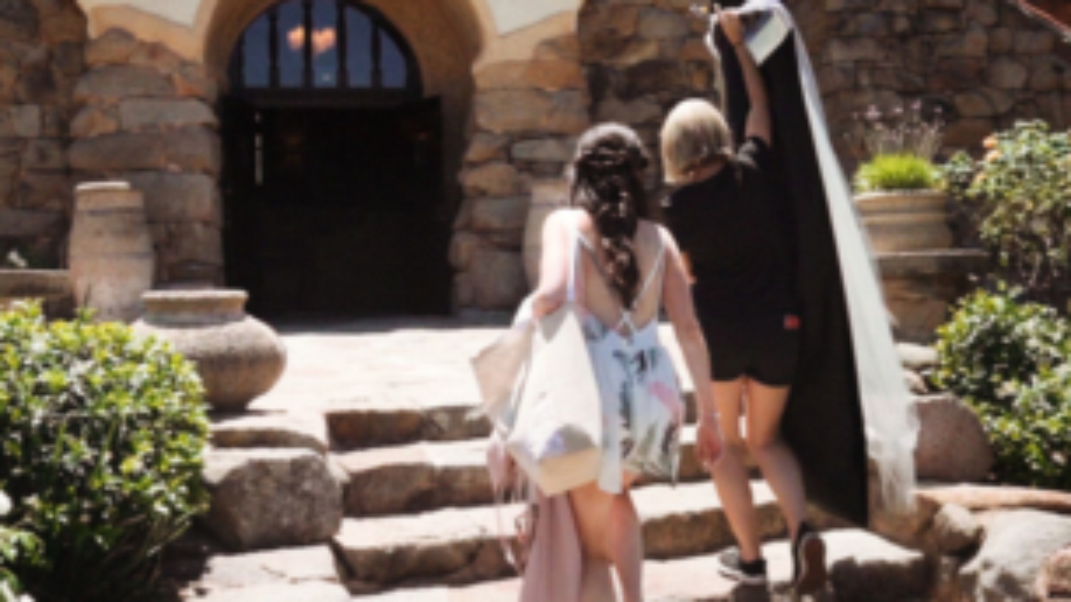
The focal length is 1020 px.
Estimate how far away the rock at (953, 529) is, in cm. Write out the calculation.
Endpoints: (926, 531), (982, 531)
Actual size ≈ 23.7 cm
Size in the image = 982 - 926 = 56 px
Depth = focal length × actual size / size in the image = 1020 × 23.7 / 56 = 431.7 cm
